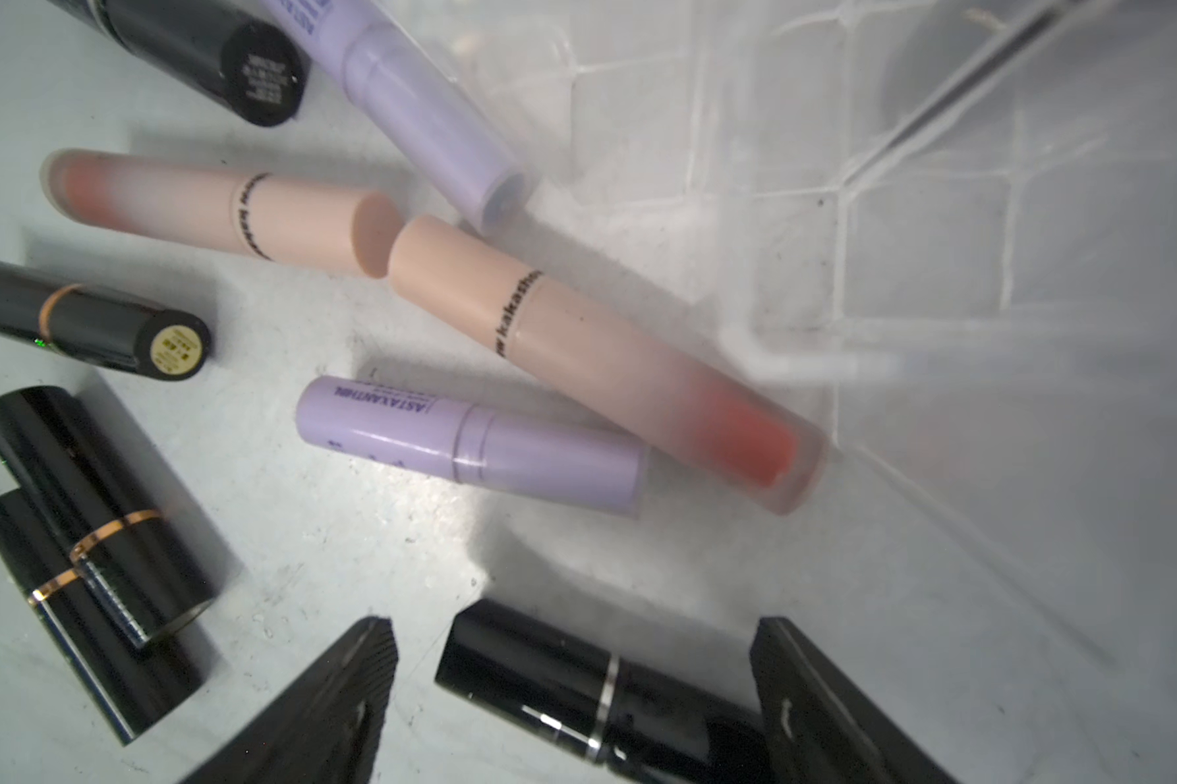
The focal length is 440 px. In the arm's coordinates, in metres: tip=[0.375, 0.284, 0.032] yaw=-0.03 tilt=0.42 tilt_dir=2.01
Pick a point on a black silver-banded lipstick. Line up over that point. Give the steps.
Black silver-banded lipstick: at (540, 678)
Where the gripper would land: (586, 601)
Error right in the picture ~ -0.009 m
Error up in the picture ~ -0.012 m
Picture right, in the arm's axes = (cos(yaw), sin(yaw)) = (cos(-0.03), sin(-0.03)) = (1.000, -0.030)
Picture up, in the arm's axes = (-sin(yaw), cos(yaw)) = (0.030, 1.000)
Move = error right * picture right + error up * picture up = -0.009 * (1.000, -0.030) + (-0.012) * (0.030, 1.000) = (-0.009, -0.012) m
Goal = tip + move = (0.375, 0.284) + (-0.009, -0.012) = (0.366, 0.272) m
Distance to move = sqrt((-0.009)**2 + (-0.012)**2) = 0.015 m
Lined up already (within 0.02 m)? 0.015 < 0.02, so yes
